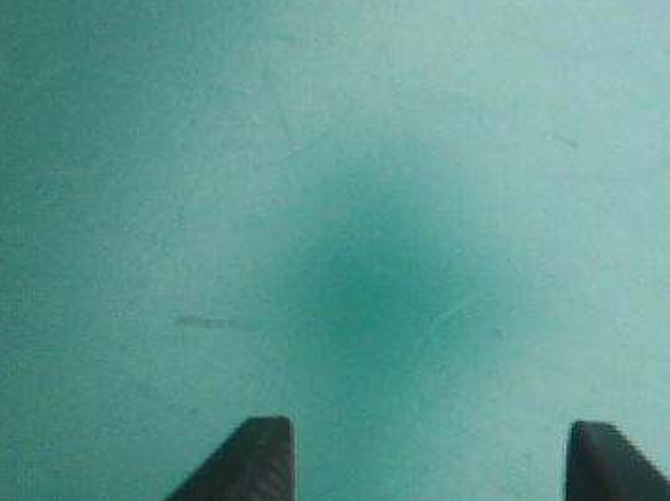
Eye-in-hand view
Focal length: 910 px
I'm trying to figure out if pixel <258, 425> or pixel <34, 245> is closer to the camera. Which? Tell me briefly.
Looks like pixel <258, 425>.
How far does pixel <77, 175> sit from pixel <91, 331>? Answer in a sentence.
My estimate is 4.0 centimetres.
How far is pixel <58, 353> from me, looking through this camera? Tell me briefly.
Depth: 24.2 centimetres.
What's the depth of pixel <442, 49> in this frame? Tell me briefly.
Depth: 22.9 centimetres.
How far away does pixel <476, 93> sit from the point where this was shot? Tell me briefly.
Around 23.0 centimetres.
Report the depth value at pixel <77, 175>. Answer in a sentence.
The depth is 23.6 centimetres.
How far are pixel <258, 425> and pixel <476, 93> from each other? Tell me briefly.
13.8 centimetres
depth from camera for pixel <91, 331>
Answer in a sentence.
It's roughly 24.1 centimetres from the lens.
